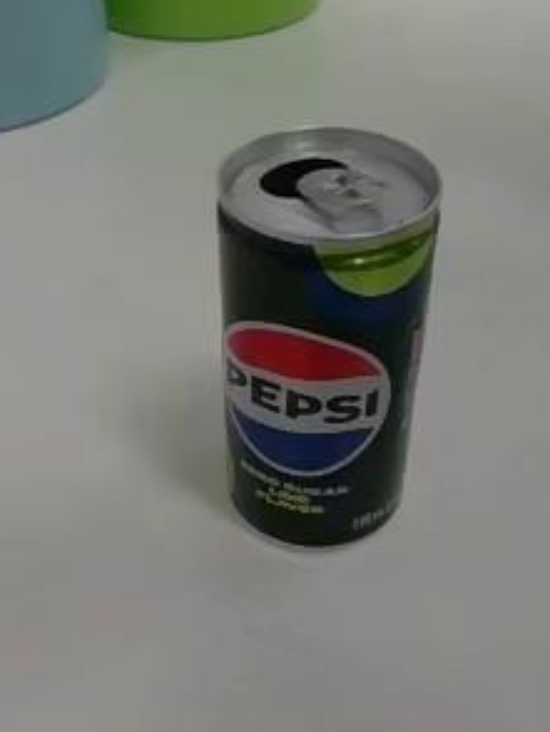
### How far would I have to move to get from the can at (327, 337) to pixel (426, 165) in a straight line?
roughly 0.049 meters

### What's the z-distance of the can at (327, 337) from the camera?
roughly 0.226 meters

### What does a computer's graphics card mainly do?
It produces the images that are shown on the screen.

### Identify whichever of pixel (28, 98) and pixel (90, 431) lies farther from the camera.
pixel (28, 98)

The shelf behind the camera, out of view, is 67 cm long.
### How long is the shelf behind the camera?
67 cm

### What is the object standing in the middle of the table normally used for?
Holding a soft drink

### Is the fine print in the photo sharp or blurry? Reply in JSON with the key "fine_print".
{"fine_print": "blurry"}

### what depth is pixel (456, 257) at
roughly 0.390 meters

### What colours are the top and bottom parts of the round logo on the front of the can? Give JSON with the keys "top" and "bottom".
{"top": "red", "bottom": "blue"}

